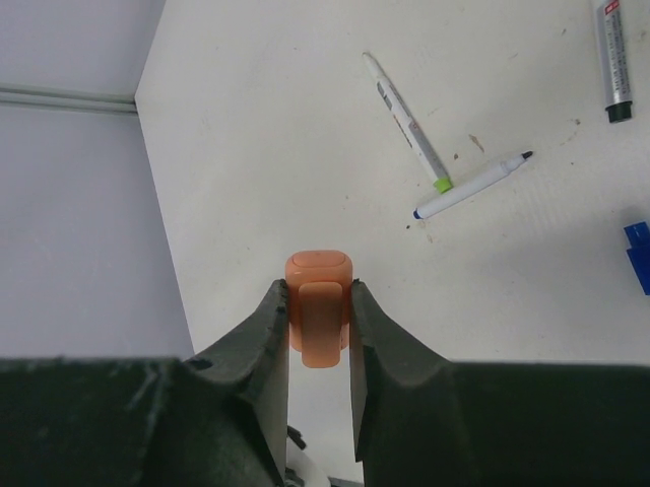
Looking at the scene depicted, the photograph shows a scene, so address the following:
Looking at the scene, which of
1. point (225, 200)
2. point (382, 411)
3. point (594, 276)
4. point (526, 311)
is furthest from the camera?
point (225, 200)

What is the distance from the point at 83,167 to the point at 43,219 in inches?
5.16

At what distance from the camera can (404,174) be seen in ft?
0.965

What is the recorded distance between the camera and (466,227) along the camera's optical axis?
26.0 cm

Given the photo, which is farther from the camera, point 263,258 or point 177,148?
point 177,148

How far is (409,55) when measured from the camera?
27.8 centimetres

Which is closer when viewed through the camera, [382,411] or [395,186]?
[382,411]

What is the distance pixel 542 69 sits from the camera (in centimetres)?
21.3

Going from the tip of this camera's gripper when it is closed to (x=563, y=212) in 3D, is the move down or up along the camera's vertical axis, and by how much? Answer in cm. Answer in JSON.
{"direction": "up", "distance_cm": 3.6}

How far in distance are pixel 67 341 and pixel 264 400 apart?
0.743 metres

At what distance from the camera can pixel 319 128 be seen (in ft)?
1.194

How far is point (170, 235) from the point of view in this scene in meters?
0.728

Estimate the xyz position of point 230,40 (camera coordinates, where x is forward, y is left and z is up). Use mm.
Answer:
(473, 116, 249)

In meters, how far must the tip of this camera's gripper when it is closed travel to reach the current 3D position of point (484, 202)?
0.149

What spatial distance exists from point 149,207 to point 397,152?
2.223 feet

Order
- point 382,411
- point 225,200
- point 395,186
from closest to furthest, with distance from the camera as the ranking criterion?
point 382,411 < point 395,186 < point 225,200

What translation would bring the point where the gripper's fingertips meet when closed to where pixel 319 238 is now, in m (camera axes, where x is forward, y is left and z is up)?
(0.234, 0.005, 0.025)

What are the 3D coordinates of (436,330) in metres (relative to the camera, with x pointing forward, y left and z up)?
(0.289, -0.080, -0.061)

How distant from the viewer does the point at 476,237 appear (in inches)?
10.06

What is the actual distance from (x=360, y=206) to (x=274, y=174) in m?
0.134

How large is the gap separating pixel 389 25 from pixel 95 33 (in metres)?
0.619

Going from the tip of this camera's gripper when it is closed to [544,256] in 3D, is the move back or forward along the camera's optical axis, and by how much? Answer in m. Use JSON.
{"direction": "forward", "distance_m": 0.075}

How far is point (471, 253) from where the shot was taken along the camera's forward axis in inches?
10.22

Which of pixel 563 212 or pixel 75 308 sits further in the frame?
pixel 75 308

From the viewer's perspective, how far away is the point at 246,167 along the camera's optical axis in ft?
1.567

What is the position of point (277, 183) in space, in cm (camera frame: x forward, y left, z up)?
(42.8, 5.3, 6.8)

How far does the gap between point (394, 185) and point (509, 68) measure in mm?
109
